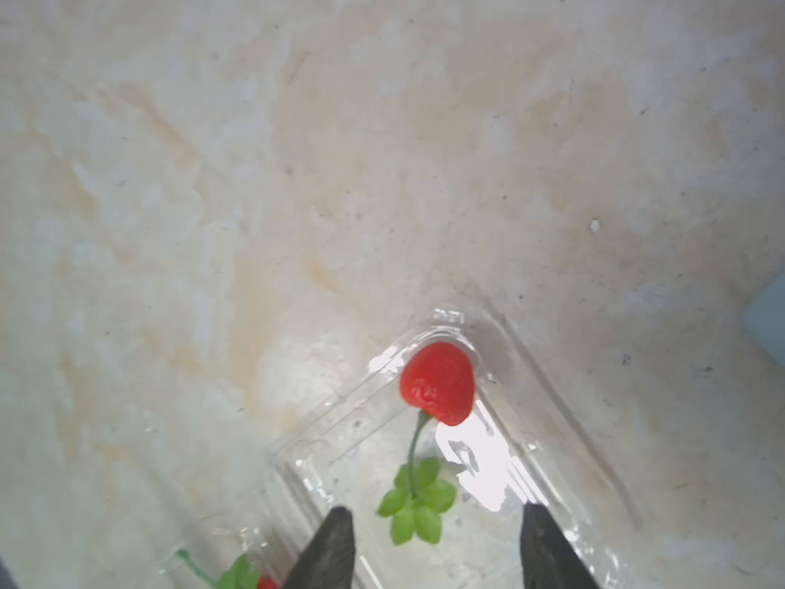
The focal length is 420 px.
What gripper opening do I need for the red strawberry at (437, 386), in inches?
Best guess: 1.0 in.
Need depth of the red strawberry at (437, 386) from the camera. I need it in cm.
Roughly 13.7 cm from the viewpoint.
